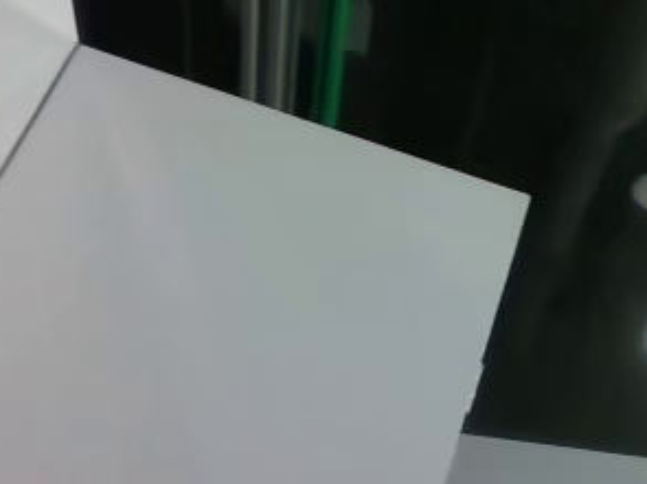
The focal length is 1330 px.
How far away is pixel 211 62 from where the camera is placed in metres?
3.451

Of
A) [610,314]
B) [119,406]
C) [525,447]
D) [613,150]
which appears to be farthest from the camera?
[610,314]

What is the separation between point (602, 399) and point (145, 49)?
2.534m

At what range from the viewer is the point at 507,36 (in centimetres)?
344.1

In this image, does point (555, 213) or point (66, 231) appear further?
point (555, 213)

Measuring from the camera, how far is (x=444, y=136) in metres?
3.964

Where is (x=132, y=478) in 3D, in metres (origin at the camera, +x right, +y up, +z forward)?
(-0.126, -0.158, 0.925)

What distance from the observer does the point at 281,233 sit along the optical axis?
102.4cm

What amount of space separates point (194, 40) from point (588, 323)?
2095 millimetres

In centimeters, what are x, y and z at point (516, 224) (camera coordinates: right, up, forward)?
(15.3, 1.3, 105.4)

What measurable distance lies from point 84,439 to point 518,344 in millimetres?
4024

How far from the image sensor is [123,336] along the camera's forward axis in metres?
0.970

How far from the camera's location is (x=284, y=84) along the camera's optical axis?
9.883 feet

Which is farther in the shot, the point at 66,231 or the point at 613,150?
the point at 613,150

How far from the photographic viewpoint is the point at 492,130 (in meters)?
3.844

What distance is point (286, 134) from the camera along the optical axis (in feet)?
3.498

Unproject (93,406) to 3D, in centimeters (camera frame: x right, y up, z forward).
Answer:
(-15.6, -11.2, 94.4)

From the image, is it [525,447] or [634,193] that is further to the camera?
[634,193]

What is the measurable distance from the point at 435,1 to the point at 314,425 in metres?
2.586

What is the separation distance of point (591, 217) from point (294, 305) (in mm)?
3428

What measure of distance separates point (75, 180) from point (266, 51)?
190.9 cm

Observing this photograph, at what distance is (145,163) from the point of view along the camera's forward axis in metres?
1.039

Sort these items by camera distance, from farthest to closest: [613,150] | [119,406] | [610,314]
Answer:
[610,314] > [613,150] > [119,406]
